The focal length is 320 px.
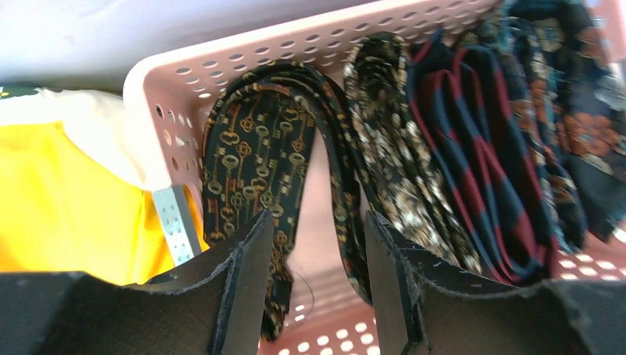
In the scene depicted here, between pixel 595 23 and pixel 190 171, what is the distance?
26.9 centimetres

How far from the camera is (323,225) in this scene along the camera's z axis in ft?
0.810

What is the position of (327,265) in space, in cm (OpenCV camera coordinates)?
(0.7, 6.8, 24.9)

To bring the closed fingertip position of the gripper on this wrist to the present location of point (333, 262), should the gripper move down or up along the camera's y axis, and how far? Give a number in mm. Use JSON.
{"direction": "down", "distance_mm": 47}

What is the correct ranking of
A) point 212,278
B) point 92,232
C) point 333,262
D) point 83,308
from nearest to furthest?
1. point 83,308
2. point 212,278
3. point 92,232
4. point 333,262

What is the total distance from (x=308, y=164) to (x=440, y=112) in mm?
101

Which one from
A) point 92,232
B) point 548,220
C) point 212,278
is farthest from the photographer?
point 548,220

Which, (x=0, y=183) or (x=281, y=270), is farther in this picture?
(x=281, y=270)

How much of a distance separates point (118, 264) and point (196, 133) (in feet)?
0.315

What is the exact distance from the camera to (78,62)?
0.616ft

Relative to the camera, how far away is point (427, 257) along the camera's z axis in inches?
3.73

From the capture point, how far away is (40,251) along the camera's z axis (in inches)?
6.74

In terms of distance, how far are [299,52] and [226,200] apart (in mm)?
105

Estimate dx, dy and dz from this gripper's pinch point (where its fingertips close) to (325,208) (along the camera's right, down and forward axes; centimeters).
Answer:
(0.6, 0.4, 9.7)

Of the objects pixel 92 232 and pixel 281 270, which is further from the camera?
pixel 281 270

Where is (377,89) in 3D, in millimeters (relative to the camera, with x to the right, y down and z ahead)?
(37, -54, 196)

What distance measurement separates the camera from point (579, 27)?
0.676 feet

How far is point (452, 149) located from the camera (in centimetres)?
19.2

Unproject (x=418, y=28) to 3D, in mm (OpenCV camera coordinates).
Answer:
(60, -90, 191)

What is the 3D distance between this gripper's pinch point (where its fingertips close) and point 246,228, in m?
0.040

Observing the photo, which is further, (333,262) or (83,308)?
(333,262)

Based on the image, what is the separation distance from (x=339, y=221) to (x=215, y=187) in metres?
0.084

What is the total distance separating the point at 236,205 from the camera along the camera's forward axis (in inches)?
8.54

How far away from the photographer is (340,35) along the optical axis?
0.589ft

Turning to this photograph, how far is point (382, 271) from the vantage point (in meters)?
0.103

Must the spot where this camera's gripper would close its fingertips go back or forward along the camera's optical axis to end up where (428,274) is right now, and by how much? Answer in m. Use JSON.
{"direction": "back", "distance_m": 0.069}
